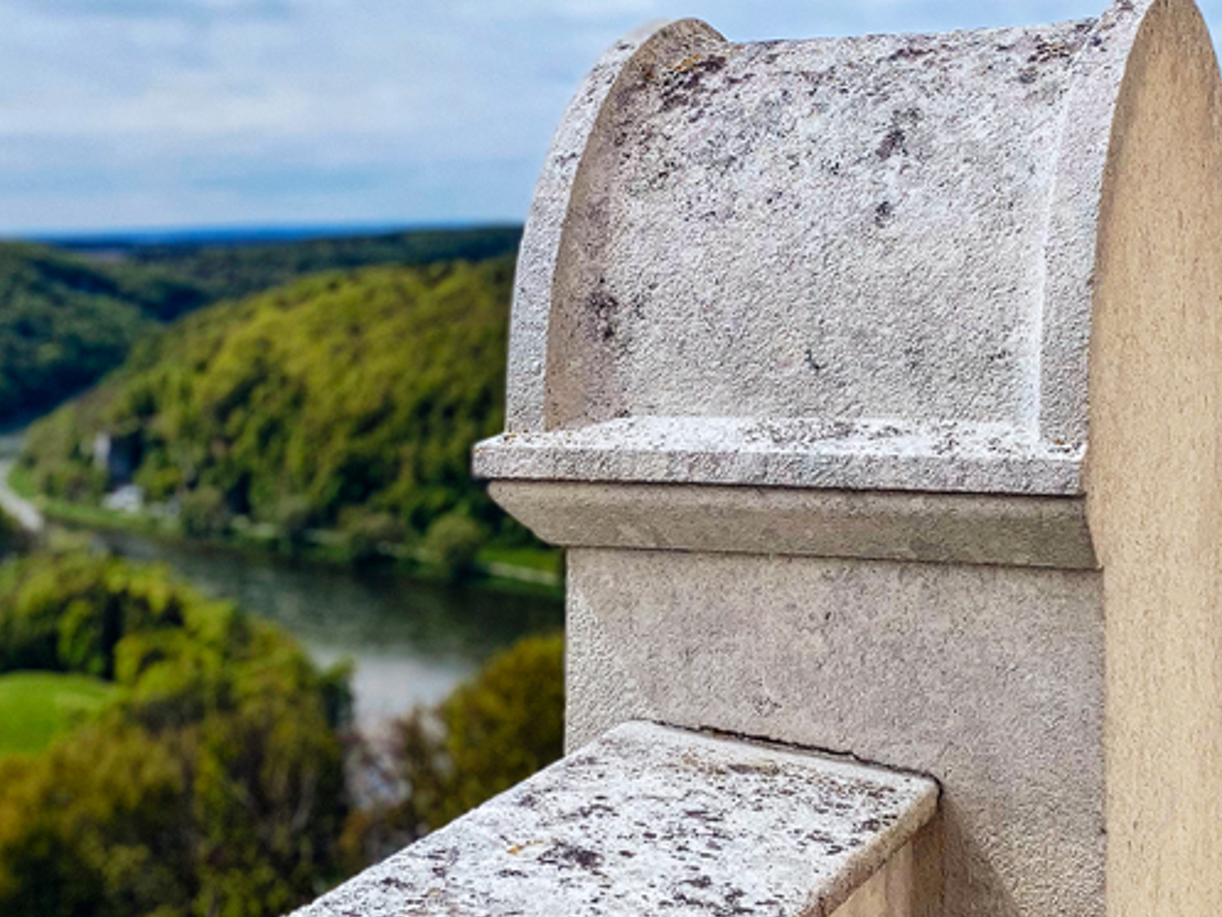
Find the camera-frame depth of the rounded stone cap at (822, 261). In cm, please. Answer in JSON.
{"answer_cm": 148}
